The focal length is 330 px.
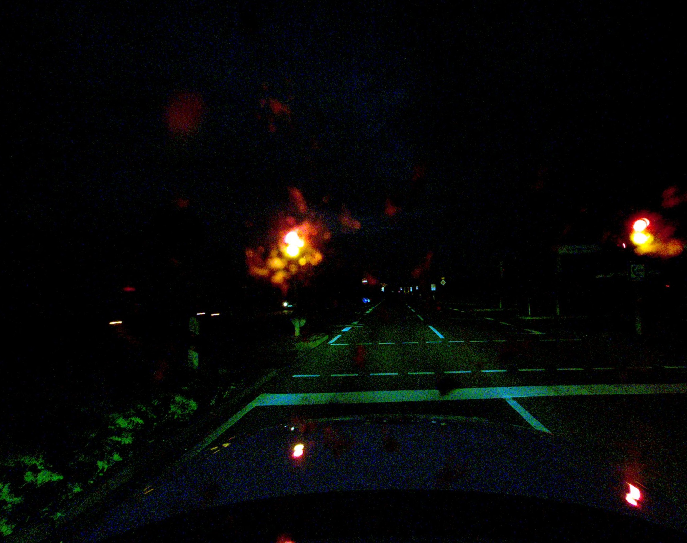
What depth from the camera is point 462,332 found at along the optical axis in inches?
444

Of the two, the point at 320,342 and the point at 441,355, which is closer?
the point at 441,355

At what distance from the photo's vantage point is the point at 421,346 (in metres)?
8.79

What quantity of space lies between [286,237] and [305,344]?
349 cm

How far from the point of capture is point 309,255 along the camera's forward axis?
445 inches

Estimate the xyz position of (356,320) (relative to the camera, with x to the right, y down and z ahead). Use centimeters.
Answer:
(72, 270, 1846)

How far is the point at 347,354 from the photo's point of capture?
315 inches

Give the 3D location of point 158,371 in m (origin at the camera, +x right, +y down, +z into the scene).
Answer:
(-2.21, 1.20, 4.23)

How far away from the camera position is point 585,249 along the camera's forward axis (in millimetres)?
16173

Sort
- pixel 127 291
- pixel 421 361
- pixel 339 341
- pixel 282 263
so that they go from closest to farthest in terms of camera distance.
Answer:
1. pixel 421 361
2. pixel 339 341
3. pixel 282 263
4. pixel 127 291

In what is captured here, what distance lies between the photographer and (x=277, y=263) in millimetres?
10830

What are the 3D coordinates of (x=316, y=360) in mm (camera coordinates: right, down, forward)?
(-606, 1995, 7549)

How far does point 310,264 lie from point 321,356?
4.11 m

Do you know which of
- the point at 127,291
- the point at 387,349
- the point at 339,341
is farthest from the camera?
the point at 127,291

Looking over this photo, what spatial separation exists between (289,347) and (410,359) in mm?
3678

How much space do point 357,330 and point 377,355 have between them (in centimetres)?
560

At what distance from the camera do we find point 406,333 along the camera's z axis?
37.9ft

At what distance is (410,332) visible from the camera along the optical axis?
11.9 m

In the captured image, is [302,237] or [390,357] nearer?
[390,357]

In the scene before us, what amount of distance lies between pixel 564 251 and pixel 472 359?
13289 mm

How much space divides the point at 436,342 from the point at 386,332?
326 cm

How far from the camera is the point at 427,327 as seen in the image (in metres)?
13.4

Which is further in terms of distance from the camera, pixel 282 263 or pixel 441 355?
pixel 282 263
